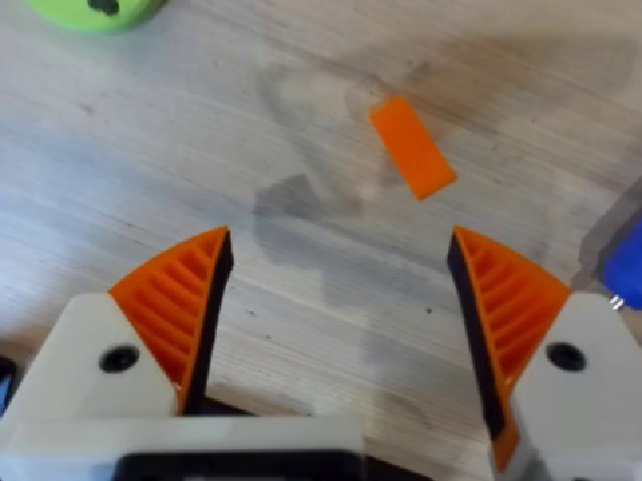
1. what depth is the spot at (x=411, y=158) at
22.7 centimetres.
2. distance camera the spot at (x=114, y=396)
11.2 centimetres.
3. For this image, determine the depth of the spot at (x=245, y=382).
35.5 centimetres.
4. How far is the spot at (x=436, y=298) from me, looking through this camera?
32.8 centimetres.
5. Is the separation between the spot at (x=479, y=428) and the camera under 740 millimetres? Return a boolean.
True
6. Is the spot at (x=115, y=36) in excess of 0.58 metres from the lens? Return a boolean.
False
